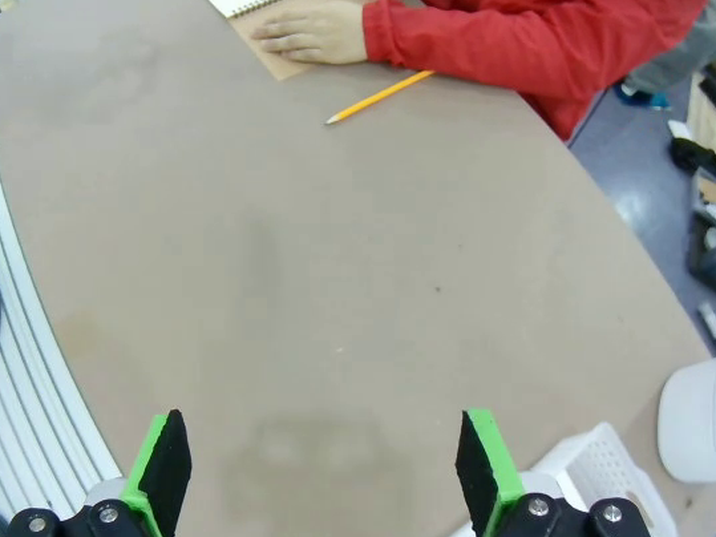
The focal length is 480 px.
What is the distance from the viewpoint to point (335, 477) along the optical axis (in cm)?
39.7

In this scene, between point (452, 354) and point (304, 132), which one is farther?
point (304, 132)

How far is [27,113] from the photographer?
0.492 meters

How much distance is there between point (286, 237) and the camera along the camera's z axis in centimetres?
46.8

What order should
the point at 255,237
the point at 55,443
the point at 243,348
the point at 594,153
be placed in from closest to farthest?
the point at 243,348, the point at 255,237, the point at 55,443, the point at 594,153

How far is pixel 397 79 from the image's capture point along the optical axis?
1.815 ft

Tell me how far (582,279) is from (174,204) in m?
0.439

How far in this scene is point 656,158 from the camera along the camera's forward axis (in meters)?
1.718

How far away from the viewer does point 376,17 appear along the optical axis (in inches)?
20.14

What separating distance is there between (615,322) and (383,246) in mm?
270

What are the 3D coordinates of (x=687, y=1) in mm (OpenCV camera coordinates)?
(413, -334, 434)

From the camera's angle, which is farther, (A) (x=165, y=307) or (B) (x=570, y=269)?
(B) (x=570, y=269)

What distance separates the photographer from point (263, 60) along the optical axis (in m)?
0.544

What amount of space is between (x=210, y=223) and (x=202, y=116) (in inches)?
5.42

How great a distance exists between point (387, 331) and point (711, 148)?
7.187 ft

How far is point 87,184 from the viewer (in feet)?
1.532

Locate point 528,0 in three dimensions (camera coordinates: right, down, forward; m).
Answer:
(0.237, -0.368, 0.568)

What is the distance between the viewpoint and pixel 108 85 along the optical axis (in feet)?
1.688

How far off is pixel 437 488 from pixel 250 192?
1.117 ft

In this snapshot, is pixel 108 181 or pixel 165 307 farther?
pixel 108 181

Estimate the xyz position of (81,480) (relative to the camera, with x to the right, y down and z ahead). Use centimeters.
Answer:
(-34.0, 26.1, 48.8)

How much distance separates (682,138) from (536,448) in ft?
6.352

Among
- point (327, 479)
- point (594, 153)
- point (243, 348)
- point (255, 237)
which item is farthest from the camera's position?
point (594, 153)
